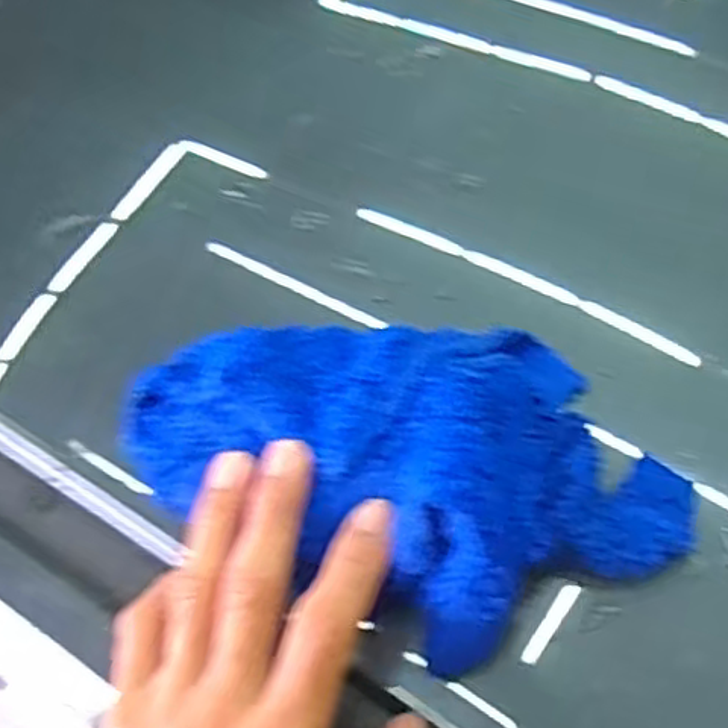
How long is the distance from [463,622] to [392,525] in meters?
0.041

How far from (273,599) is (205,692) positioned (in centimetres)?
3.8

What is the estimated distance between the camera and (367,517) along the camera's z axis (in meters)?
0.322

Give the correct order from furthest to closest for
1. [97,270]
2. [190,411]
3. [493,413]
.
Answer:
[97,270]
[190,411]
[493,413]

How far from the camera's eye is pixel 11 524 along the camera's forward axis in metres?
0.420

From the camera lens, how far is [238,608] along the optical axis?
321 mm

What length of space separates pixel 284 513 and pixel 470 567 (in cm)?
7.2

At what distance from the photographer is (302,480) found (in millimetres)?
333

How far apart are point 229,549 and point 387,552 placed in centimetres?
5.7

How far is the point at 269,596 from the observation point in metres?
0.321

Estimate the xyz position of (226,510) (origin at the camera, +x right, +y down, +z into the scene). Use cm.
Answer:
(-4.9, 5.4, 34.0)

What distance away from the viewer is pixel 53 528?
0.409 m

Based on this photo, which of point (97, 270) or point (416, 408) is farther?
point (97, 270)

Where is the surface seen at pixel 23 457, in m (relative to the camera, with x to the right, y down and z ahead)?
(-0.149, 0.042, 0.424)

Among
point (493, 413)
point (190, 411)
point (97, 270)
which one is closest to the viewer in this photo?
point (493, 413)

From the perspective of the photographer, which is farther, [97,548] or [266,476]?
[97,548]

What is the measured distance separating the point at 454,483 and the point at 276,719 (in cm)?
9.8

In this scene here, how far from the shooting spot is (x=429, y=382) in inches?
13.31

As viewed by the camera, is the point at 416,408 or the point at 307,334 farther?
the point at 307,334

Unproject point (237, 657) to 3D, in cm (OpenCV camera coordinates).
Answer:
(-4.3, 10.1, 31.6)

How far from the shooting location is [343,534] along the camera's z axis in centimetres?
32.2

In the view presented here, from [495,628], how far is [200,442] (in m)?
0.135

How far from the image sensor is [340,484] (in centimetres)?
32.9
